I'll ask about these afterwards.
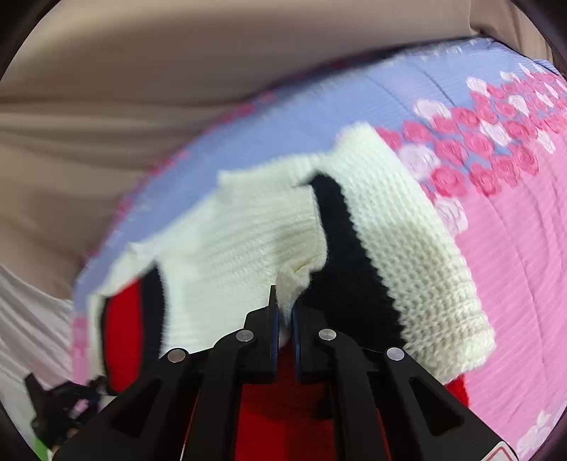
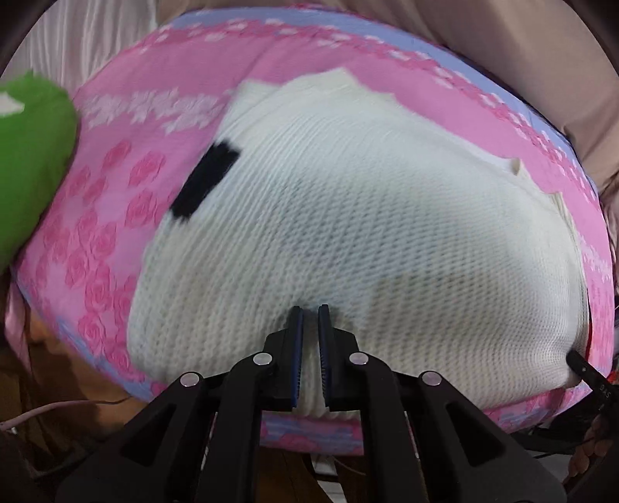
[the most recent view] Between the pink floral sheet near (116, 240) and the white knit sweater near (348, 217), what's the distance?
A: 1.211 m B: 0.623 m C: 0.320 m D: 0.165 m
D
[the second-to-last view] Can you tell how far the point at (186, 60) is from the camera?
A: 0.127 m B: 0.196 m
B
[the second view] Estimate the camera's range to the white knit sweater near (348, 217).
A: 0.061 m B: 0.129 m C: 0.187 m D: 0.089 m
B
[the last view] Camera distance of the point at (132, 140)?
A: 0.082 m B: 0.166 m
B
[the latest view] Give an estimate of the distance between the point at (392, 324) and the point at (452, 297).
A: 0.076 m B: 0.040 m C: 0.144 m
B
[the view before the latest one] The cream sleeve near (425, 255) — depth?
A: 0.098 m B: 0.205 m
A
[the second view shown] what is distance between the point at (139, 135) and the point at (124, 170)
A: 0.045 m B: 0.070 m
A
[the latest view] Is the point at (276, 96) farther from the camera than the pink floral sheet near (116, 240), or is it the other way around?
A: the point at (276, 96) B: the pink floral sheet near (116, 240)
A
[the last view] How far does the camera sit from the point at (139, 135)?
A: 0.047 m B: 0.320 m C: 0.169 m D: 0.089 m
C
